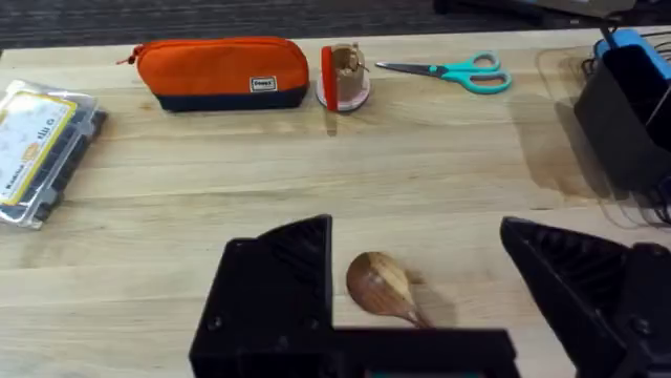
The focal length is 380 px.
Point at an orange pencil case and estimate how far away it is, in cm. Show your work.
Pixel: (222, 71)
Endpoints: (140, 76), (309, 71)
Span in pixels = √((309 − 140)² + (76 − 71)²) = 169 px
Physical span ≈ 23.2 cm
Depth = focal length × physical span / span in pixels = 380 × 23.2 / 169 = 52.2 cm
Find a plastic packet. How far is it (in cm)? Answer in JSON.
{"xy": [37, 148], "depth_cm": 50.2}
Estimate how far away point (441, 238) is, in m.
0.499
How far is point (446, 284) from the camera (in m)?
0.476
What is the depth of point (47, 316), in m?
0.457
